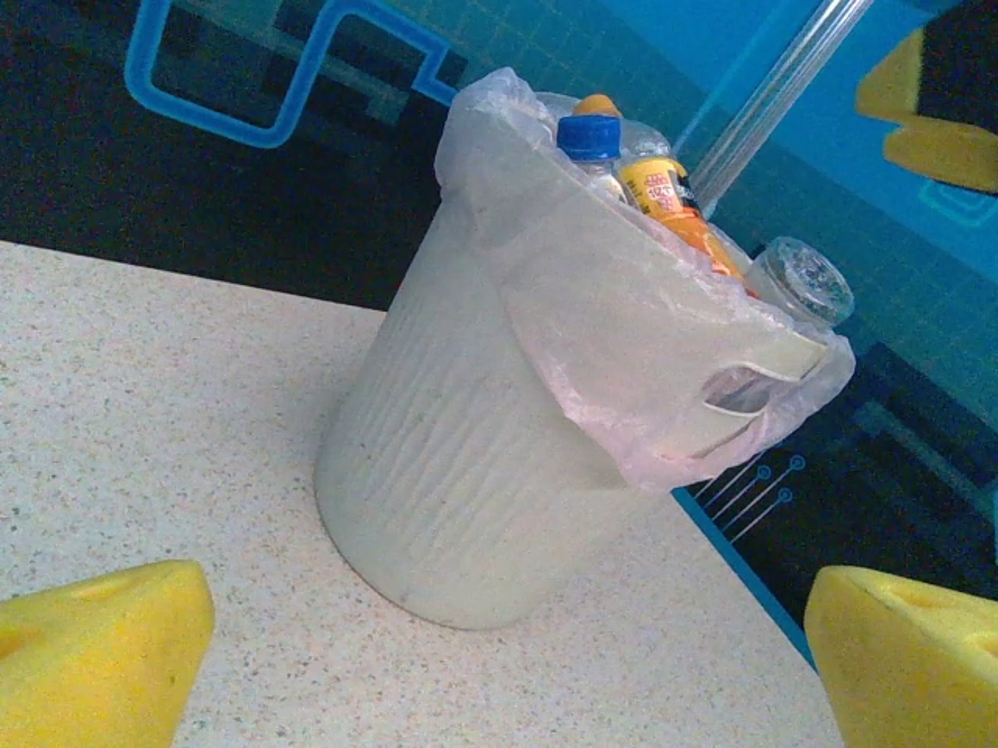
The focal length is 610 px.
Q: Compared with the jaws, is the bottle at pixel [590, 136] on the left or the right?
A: right
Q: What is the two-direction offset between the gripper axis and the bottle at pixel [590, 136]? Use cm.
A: right by 3.7 centimeters; up by 4.3 centimeters
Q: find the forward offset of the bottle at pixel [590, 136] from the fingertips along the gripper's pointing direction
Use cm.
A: approximately 23.6 centimeters
